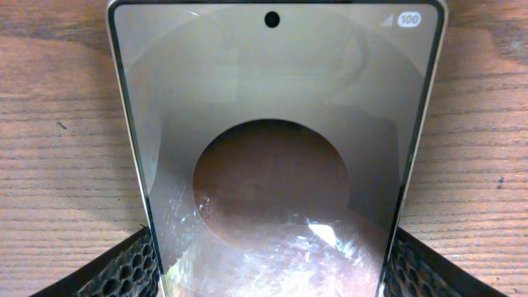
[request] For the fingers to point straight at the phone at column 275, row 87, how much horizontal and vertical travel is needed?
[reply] right 4 millimetres and up 56 millimetres
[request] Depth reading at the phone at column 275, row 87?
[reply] 70 millimetres
